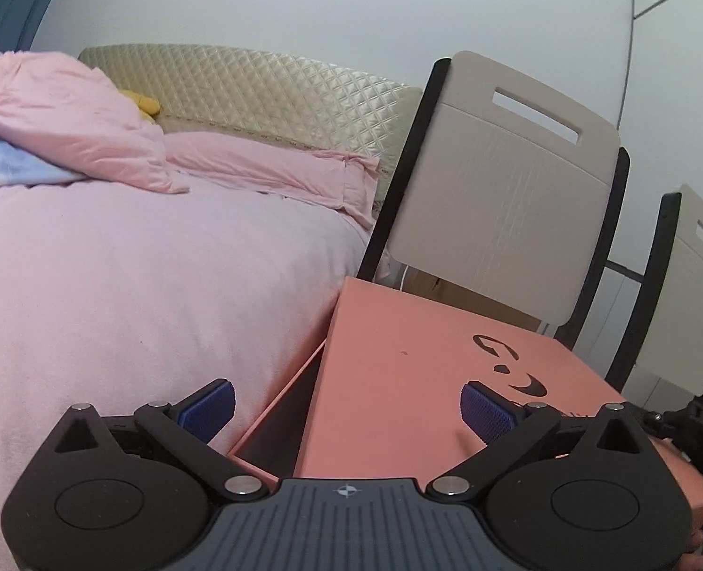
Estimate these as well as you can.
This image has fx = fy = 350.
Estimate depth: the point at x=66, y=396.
88 millimetres, roughly.

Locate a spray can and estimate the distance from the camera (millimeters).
I can't spot any spray can.

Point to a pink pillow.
x=275, y=171

